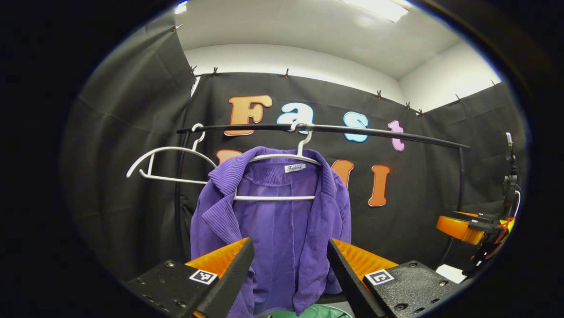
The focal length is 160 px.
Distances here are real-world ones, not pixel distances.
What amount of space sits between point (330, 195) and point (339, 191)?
39mm

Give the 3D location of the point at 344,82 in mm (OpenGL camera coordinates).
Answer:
(849, 1233, -1796)

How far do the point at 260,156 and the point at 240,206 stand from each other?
12.0 centimetres

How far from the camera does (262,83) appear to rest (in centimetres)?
98.0

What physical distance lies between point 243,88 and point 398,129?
43.29 inches

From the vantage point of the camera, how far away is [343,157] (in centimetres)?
85.9

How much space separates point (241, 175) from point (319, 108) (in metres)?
0.850

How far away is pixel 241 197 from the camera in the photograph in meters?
0.275

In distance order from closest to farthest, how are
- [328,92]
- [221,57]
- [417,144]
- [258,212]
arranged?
[258,212] < [417,144] < [328,92] < [221,57]

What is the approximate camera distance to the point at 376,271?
2.48 inches

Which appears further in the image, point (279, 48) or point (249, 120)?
point (279, 48)

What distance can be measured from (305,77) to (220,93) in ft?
2.044

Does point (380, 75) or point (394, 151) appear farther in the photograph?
point (380, 75)

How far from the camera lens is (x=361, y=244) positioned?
707mm

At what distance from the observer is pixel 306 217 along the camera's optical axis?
33.6 cm

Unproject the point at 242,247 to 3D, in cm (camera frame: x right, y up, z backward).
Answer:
(-4.0, -9.5, -12.4)

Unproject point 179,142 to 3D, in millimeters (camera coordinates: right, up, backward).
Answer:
(-664, 125, -846)

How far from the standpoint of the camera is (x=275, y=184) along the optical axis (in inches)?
12.28

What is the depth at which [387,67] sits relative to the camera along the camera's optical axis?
1.635 meters

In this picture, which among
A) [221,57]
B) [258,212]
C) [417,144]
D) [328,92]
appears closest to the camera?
[258,212]

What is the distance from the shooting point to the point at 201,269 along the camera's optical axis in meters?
0.071

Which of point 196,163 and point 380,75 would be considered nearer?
point 196,163

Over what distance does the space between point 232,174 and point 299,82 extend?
1.009 meters
